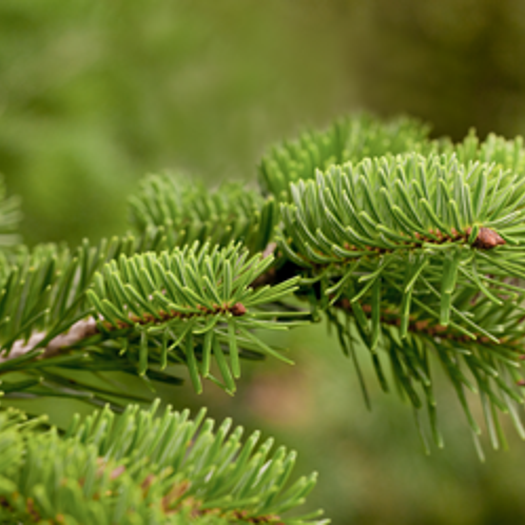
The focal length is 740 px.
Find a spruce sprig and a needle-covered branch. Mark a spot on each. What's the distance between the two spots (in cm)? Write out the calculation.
Spruce sprig: pixel (418, 228), depth ≈ 18.6 cm
Needle-covered branch: pixel (192, 306), depth ≈ 18.9 cm
Offset in the image plane ≈ 6.0 cm
Depth offset = 18.9 − 18.6 = 0.3 cm
Distance = √(offset in the image plane² + depth offset²) = √(6.0² + 0.3²) = 6.0 cm
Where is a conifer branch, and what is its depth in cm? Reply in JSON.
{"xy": [201, 214], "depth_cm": 26.9}
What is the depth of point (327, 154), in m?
0.265
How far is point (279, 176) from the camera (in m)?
0.259
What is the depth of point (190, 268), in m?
0.186
